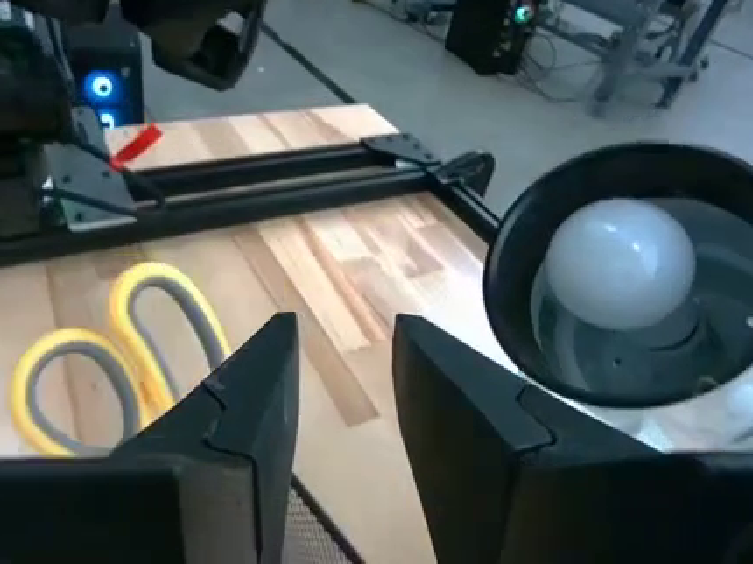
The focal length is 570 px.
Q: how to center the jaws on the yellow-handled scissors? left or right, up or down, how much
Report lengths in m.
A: Approximately 0.07 metres left and 0.05 metres down.
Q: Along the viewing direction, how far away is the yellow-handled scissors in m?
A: 0.19 metres, roughly.
